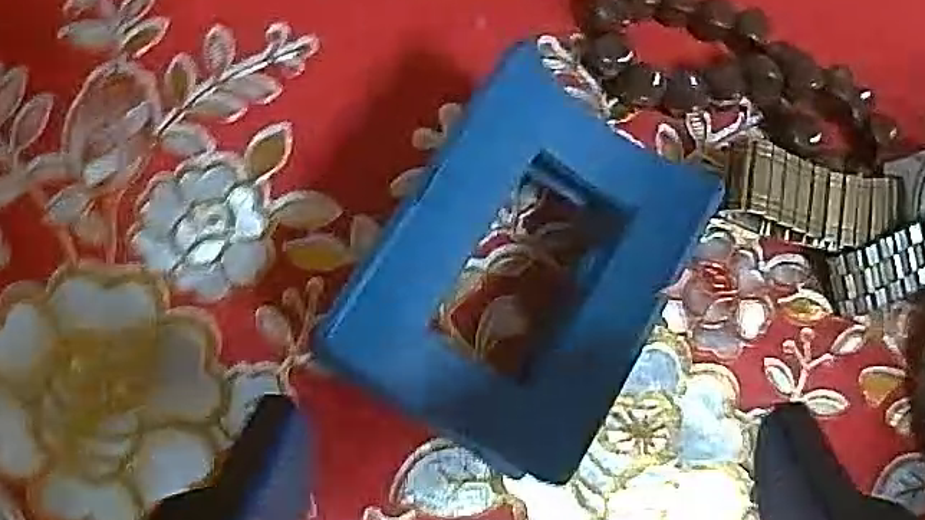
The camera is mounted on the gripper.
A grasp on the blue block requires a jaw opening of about 45 mm.
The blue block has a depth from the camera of 157 mm.
